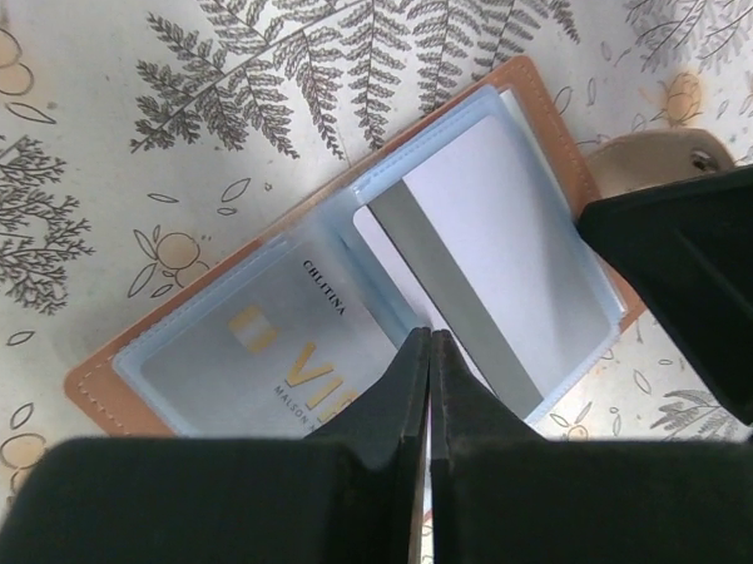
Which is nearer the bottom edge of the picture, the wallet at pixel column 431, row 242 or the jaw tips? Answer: the jaw tips
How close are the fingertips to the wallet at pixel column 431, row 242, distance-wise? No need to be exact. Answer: 3 cm
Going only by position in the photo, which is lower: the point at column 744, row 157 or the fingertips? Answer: the fingertips
